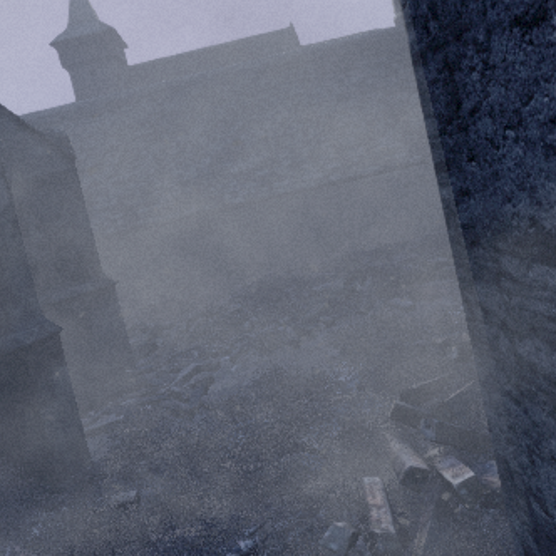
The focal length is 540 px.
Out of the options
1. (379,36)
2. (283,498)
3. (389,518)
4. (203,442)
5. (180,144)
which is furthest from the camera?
(379,36)

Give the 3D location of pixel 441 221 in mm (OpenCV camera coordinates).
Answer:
(6112, -2216, 20245)

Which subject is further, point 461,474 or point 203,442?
point 203,442

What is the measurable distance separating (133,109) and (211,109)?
12.9 ft

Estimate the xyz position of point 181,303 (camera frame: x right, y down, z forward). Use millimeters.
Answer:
(-2983, 710, 16561)

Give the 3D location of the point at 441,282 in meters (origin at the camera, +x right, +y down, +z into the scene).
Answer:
(3.95, 0.02, 13.24)

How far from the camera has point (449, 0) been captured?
7.49 ft

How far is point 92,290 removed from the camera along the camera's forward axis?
10154 millimetres

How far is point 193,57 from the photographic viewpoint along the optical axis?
36067 millimetres

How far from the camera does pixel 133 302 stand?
19514mm

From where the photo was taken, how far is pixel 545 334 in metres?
2.31

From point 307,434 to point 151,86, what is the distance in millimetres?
21626

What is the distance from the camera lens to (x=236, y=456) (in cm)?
714

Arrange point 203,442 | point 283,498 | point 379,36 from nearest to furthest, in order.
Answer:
point 283,498, point 203,442, point 379,36

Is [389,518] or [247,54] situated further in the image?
[247,54]

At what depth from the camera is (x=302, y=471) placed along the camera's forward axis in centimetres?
640

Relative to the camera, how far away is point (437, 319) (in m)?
10.5

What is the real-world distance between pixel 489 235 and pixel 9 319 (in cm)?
613

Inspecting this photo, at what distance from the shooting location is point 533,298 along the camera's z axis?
7.61 ft

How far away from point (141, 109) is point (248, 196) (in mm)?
8253

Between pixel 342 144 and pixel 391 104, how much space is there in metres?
3.07

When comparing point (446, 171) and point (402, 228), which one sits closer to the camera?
point (446, 171)

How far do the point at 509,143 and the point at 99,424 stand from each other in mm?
8799
